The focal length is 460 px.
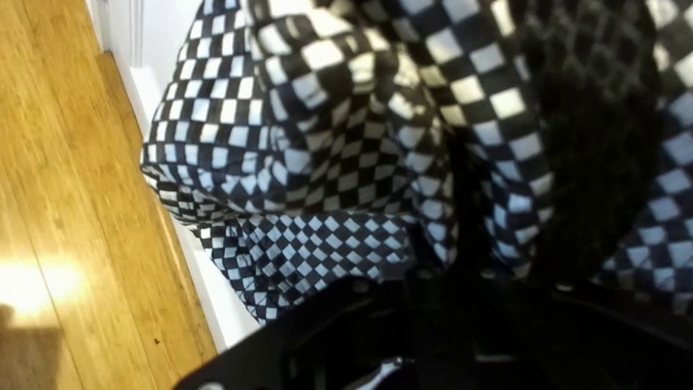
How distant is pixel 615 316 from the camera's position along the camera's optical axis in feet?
0.348

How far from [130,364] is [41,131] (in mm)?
595

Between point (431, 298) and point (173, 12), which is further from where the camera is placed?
point (173, 12)

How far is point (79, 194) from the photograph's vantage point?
1.102m

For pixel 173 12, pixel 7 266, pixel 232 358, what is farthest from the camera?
pixel 7 266

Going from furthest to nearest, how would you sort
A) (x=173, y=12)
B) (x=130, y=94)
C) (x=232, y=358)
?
1. (x=130, y=94)
2. (x=173, y=12)
3. (x=232, y=358)

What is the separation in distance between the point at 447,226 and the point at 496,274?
2.1cm

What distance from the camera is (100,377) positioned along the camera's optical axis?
3.467 feet

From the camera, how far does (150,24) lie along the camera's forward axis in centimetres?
81.3

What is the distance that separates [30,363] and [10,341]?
65 millimetres

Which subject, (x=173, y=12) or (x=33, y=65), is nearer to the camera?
(x=173, y=12)

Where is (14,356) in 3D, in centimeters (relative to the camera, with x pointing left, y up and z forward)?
(72.7, -35.4, 99.5)

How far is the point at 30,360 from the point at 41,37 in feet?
2.500

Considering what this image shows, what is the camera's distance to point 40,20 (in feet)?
3.723

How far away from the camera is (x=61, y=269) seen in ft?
3.480

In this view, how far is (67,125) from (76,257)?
1.056ft

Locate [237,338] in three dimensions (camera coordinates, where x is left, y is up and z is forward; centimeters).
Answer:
(22.1, -29.0, 91.6)

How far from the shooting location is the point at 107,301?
1089 mm

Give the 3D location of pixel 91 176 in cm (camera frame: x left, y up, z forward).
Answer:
(62.4, 4.5, 112.2)

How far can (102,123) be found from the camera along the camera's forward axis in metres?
1.157

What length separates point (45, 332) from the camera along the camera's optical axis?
1027mm

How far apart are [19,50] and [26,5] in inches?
4.57
